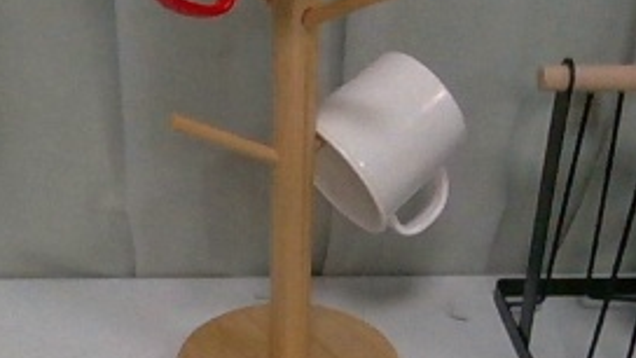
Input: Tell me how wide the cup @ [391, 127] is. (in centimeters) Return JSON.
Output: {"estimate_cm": 7.1}
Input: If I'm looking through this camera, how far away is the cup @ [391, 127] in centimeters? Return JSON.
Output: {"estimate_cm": 45.6}
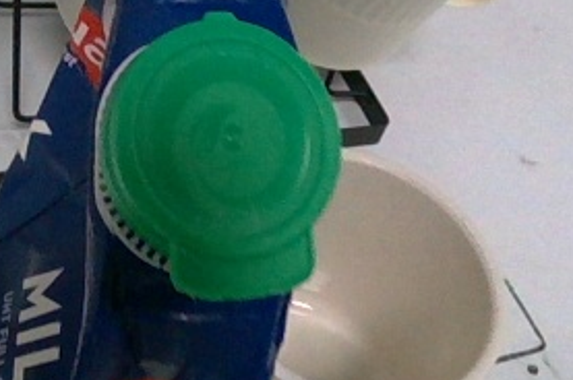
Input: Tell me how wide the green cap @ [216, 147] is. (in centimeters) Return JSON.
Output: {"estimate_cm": 2.9}
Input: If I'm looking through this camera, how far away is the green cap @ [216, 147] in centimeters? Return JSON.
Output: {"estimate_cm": 9.5}
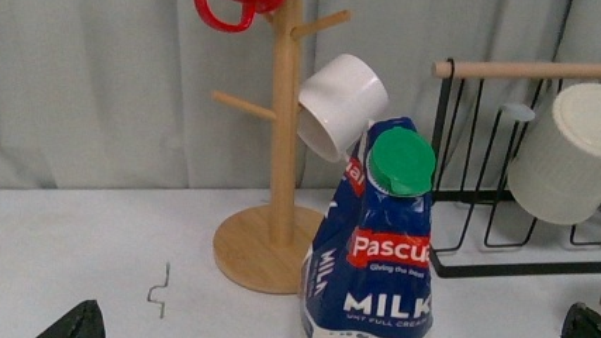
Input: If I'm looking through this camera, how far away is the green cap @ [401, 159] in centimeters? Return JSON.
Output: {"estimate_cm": 25.8}
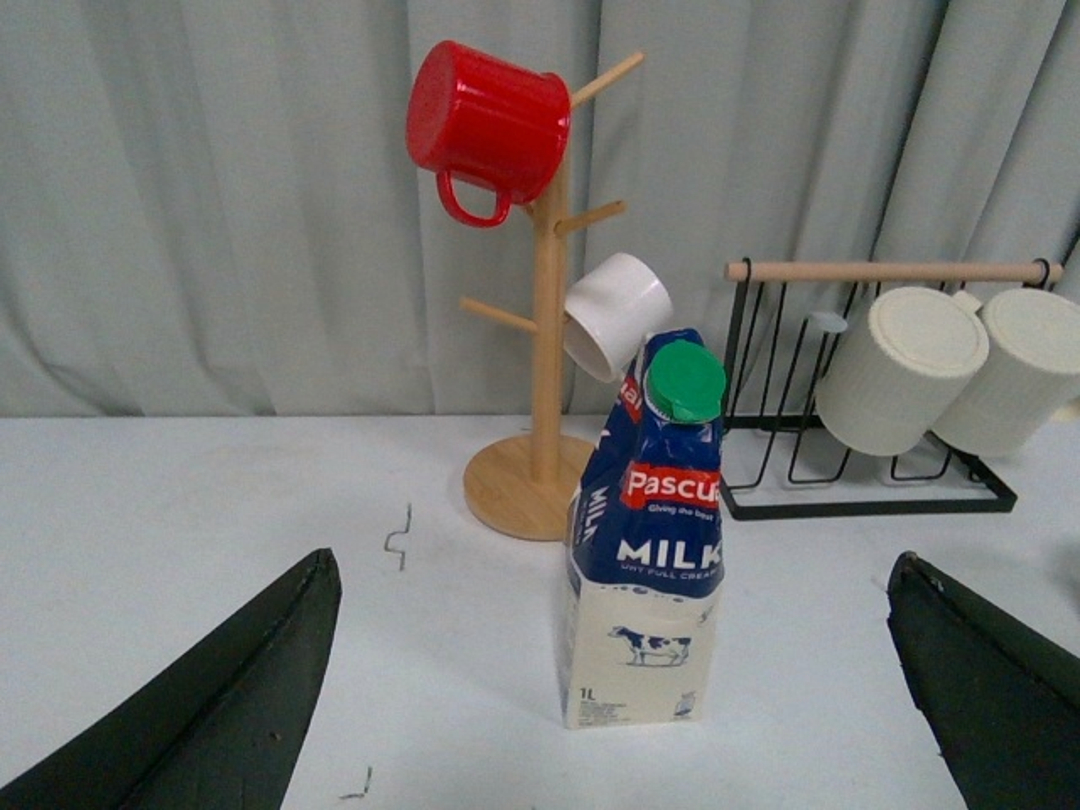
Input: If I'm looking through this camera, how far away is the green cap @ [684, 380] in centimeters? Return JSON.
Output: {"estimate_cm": 25.8}
